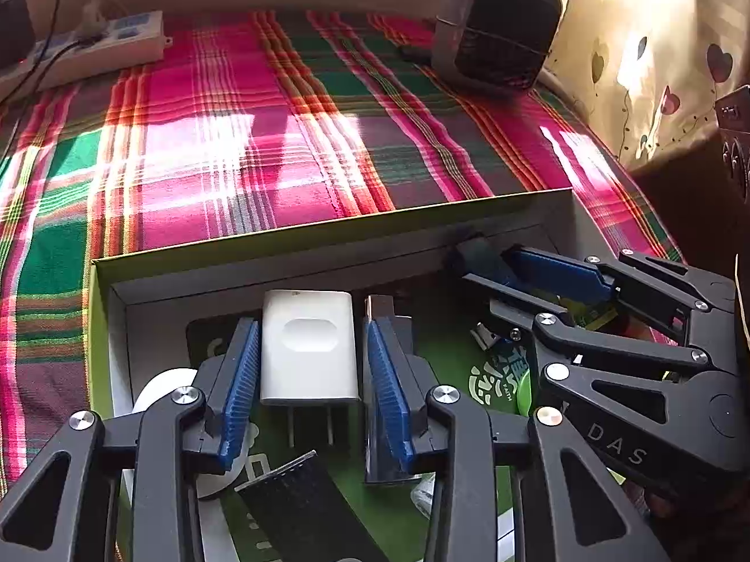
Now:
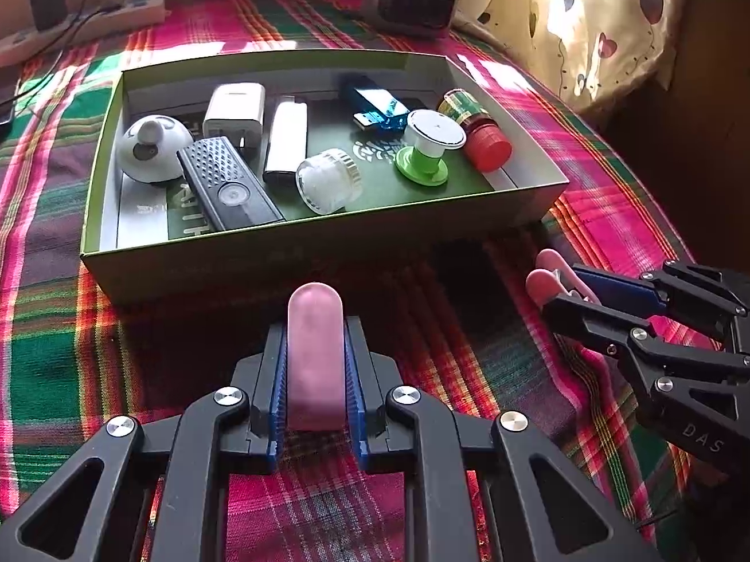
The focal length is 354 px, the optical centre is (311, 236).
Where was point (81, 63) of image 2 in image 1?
[45, 139]
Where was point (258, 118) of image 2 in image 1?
[354, 391]
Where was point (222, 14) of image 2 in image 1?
[243, 49]
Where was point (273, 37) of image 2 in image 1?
[323, 105]
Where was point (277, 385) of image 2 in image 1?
on the gripper
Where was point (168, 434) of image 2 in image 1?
on the gripper
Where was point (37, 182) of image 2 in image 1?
[15, 423]
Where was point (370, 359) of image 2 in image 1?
on the gripper
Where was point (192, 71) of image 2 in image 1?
[222, 256]
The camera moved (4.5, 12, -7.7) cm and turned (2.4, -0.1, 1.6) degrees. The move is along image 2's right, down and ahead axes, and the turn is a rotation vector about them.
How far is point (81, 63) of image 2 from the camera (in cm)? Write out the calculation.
Same point in image 1: (45, 139)
Lens distortion: too large to triangulate
Depth ≈ 26.6 cm
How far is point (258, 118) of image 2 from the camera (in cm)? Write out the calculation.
Same point in image 1: (354, 391)
Lens distortion: too large to triangulate
Depth ≈ 18.4 cm
